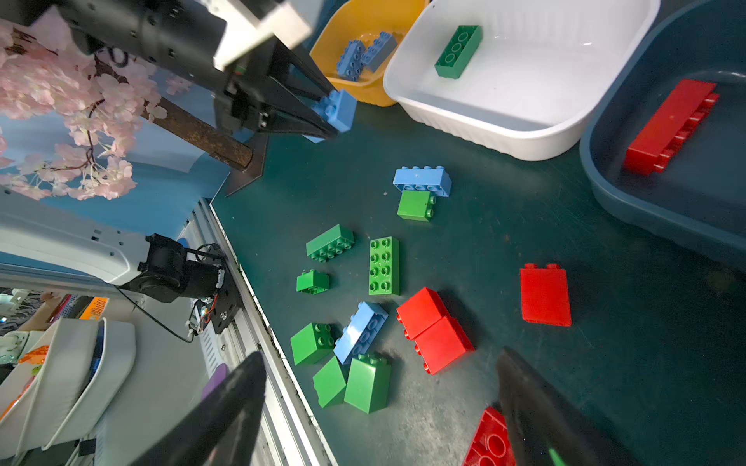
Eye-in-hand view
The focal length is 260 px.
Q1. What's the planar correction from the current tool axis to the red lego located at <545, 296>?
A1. In gripper coordinates, pointing the fingers straight at the red lego located at <545, 296> calls for a shift of 13.6 centimetres right and 5.9 centimetres down.

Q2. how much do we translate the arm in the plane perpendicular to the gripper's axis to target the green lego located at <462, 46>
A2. Before approaching the green lego located at <462, 46>, the arm must first move 12.3 centimetres right and 11.8 centimetres up.

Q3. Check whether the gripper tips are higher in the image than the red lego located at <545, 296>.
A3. No.

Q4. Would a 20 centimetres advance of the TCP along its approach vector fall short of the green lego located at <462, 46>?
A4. yes

